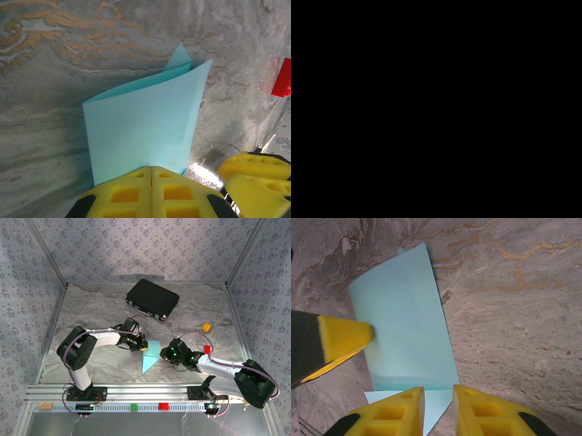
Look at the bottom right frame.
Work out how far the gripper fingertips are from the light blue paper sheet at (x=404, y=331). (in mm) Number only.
67
